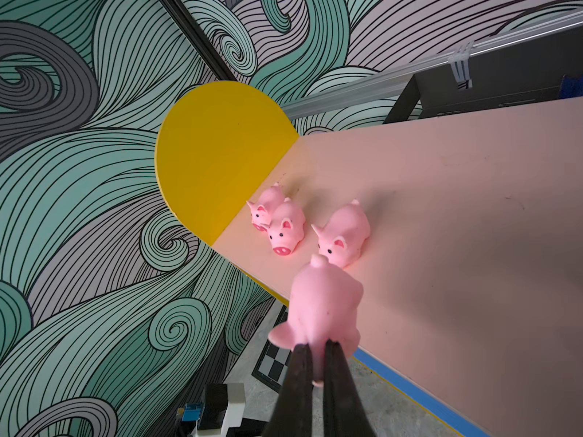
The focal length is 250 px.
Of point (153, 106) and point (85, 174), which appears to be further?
point (153, 106)

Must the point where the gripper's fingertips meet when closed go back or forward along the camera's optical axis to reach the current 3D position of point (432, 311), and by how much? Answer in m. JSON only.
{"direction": "forward", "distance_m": 0.029}

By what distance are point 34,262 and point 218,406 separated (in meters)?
0.489

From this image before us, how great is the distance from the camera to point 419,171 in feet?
0.616

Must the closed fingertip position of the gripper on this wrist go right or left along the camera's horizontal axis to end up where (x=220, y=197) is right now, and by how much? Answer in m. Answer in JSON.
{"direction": "left", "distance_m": 0.095}

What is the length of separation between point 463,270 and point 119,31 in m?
0.706

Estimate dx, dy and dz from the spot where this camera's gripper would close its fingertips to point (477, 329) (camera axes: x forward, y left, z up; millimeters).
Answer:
(13, -78, 1)

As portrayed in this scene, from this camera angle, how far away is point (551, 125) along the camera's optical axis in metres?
0.142

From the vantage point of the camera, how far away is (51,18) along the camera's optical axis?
472mm

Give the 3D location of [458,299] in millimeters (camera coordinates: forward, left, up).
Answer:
(120, -86, -39)

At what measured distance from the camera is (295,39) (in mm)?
465

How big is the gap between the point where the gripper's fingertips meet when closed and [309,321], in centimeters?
1.3

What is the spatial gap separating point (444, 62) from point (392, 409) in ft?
1.763

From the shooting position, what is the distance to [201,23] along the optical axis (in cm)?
58.0

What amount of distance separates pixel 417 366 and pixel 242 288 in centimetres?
70.7

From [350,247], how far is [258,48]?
0.523m

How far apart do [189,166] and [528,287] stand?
301 millimetres

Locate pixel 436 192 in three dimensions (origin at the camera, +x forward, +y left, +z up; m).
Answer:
(0.166, -0.104, 0.017)

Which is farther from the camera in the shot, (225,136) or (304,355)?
(225,136)

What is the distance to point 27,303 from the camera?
52.7 centimetres

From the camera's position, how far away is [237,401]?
0.291 metres

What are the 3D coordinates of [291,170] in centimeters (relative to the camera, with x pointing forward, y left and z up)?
(31.3, -0.2, 5.7)

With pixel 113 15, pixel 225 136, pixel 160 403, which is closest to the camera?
pixel 225 136

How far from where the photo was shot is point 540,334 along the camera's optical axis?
94 millimetres

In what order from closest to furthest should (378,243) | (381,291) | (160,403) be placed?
(381,291), (378,243), (160,403)

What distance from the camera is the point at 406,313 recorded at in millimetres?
131

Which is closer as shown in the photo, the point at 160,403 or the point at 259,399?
the point at 259,399
